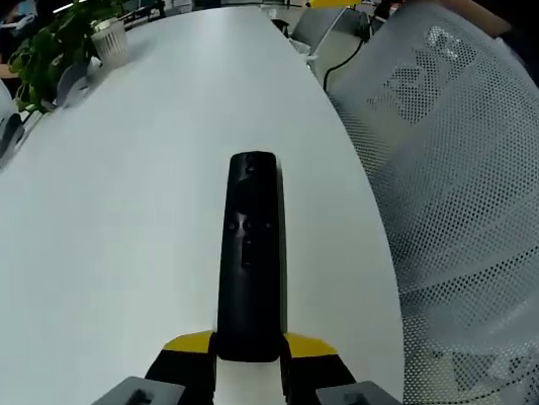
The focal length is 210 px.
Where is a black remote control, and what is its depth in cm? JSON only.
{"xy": [248, 333], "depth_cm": 10.5}
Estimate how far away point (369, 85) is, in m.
0.17
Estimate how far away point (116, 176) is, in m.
0.18
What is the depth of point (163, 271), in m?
0.14
